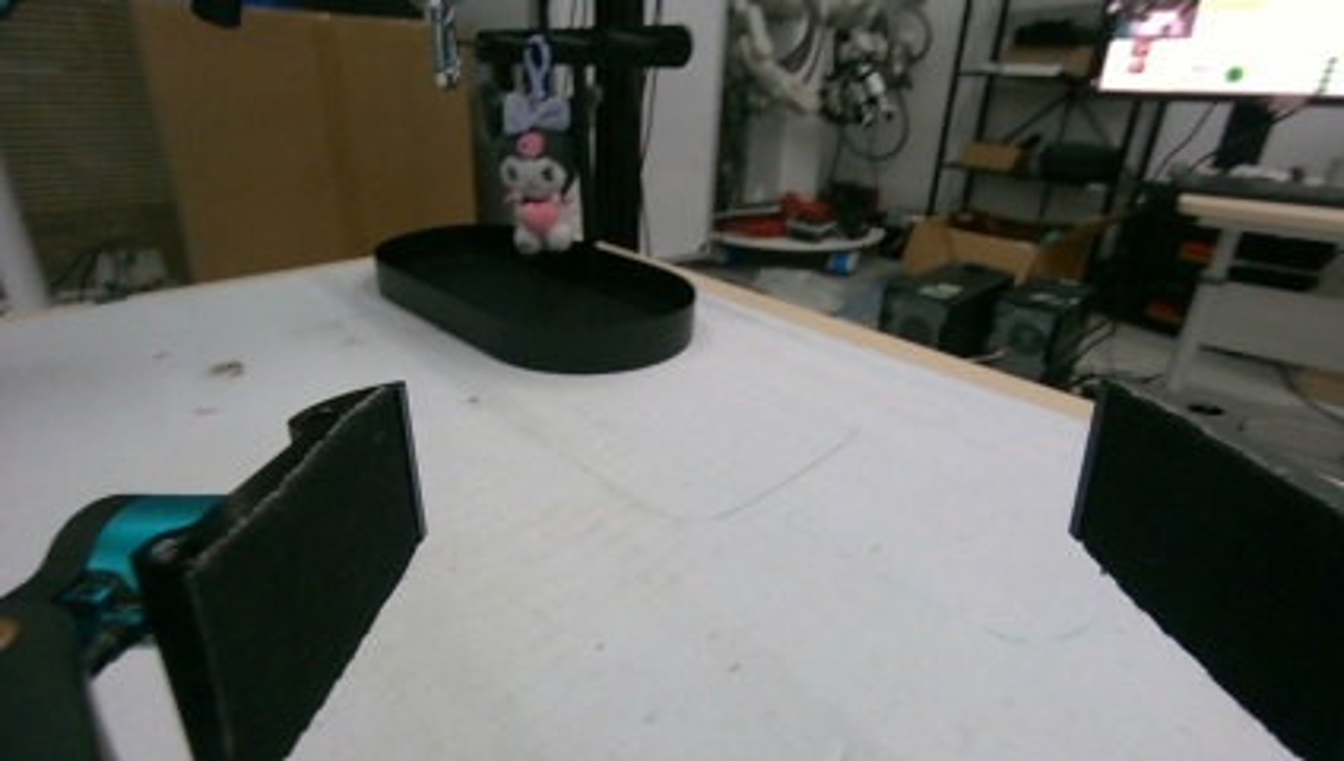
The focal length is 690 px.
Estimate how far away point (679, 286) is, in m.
0.50
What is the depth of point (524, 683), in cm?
21.2
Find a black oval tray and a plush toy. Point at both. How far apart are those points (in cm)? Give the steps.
Black oval tray: pixel (581, 309), depth ≈ 51.9 cm
Plush toy: pixel (534, 150), depth ≈ 51.3 cm
Gap in the image plane ≈ 12.3 cm
Depth gap = 51.9 - 51.3 = 0.6 cm
Total distance = √(gap in the image plane² + depth gap²) = √(12.3² + 0.6²) = 12.3 cm
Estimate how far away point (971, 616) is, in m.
0.25
